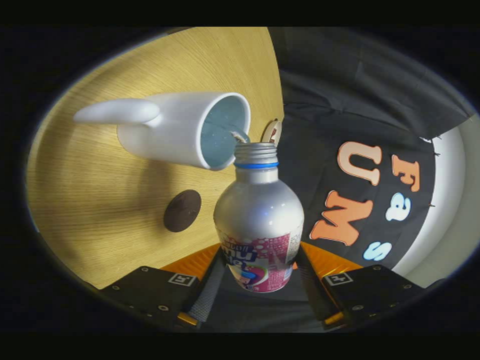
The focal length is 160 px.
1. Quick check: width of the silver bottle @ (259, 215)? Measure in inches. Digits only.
2.5
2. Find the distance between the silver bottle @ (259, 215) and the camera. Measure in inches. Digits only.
3.8
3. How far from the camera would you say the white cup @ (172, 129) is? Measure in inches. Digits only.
3.4
